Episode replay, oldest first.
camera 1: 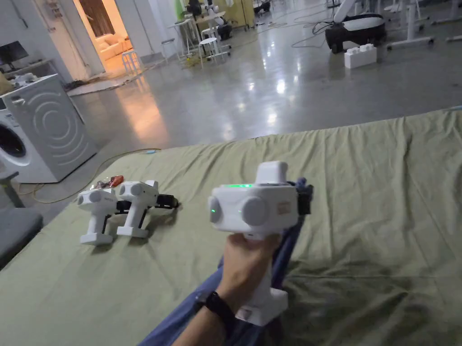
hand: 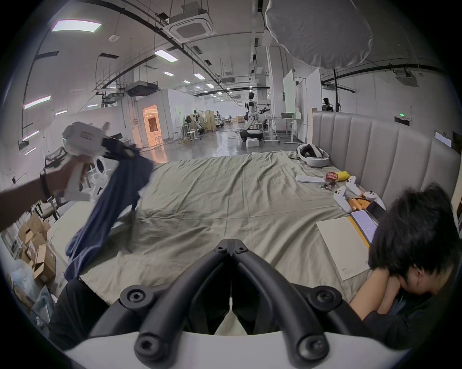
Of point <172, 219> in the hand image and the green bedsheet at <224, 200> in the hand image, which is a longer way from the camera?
The green bedsheet at <224, 200> in the hand image.
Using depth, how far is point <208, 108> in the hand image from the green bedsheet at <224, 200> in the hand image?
7.70 metres.
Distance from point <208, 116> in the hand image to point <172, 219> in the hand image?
7.33 metres.
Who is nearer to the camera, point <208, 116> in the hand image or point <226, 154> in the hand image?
Point <226, 154> in the hand image.
